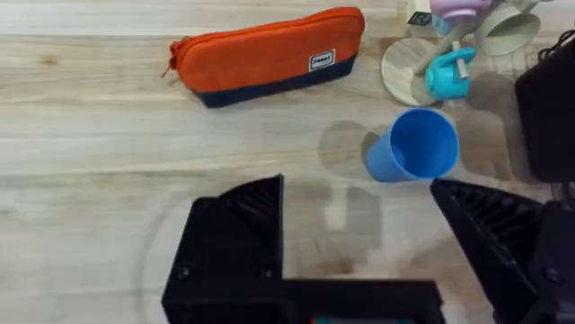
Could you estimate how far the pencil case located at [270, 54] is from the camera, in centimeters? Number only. 36.9
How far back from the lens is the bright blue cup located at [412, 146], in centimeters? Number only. 40.8
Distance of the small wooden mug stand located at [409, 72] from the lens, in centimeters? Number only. 45.8
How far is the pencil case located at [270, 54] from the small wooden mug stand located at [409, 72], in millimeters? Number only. 210
